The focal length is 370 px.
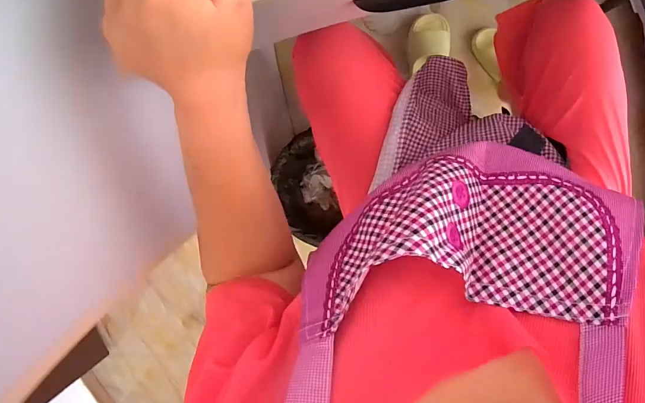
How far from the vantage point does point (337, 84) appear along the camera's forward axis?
1.407 ft

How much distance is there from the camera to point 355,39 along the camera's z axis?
1.357ft

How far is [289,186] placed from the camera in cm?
78.5

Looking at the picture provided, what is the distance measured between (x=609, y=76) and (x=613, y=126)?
5.9 cm

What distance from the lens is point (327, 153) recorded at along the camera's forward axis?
1.563 feet

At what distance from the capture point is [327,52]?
1.368ft

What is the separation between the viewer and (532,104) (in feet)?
1.280

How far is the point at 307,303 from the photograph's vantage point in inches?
9.12

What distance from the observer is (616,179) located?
0.315m

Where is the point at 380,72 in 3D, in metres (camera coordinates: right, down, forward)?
(0.066, -0.157, 0.421)

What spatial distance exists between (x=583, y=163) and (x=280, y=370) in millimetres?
367

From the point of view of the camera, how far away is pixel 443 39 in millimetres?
752

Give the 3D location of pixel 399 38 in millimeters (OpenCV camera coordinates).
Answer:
(180, -409, 838)

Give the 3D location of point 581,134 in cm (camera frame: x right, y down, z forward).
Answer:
(28.1, -7.4, 32.4)
